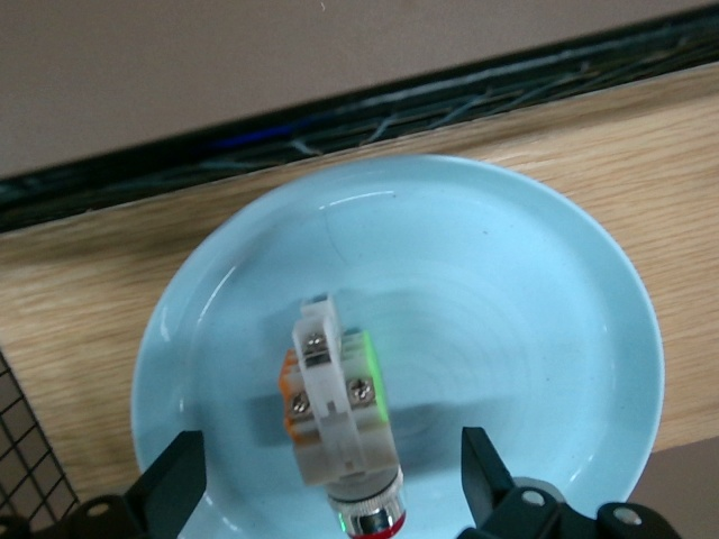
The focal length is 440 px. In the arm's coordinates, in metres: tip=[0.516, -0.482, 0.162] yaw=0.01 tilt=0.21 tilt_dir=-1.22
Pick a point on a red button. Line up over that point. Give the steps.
Red button: at (340, 421)
Where the gripper would land: (335, 438)
Gap right in the image: about 0.002 m
Gap up in the image: about 0.027 m
Image right, in the arm's axes = (cos(yaw), sin(yaw)) = (cos(0.01), sin(0.01)) = (1.000, 0.010)
Image up, in the arm's axes = (-sin(yaw), cos(yaw)) = (-0.010, 1.000)
Move = gap right * image right + gap up * image up = 0.002 * (1.000, 0.010) + 0.027 * (-0.010, 1.000) = (0.002, 0.027) m
Target = tip + move = (0.516, -0.482) + (0.002, 0.027) = (0.518, -0.455) m
Length of the move = sqrt(0.002^2 + 0.027^2) = 0.027 m
Lined up before the move (within 0.02 m)? 0.027 >= 0.02, so no
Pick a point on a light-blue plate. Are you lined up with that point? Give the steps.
Light-blue plate: at (528, 326)
Where the gripper would land: (335, 438)
Gap right in the image: about 0.074 m
Gap up in the image: about 0.038 m
Image right, in the arm's axes = (cos(yaw), sin(yaw)) = (cos(0.01), sin(0.01)) = (1.000, 0.010)
Image up, in the arm's axes = (-sin(yaw), cos(yaw)) = (-0.010, 1.000)
Move = gap right * image right + gap up * image up = 0.074 * (1.000, 0.010) + 0.038 * (-0.010, 1.000) = (0.074, 0.039) m
Target = tip + move = (0.516, -0.482) + (0.074, 0.039) = (0.590, -0.443) m
Length of the move = sqrt(0.074^2 + 0.039^2) = 0.084 m
Lined up (within 0.02 m)? 0.084 >= 0.02, so no
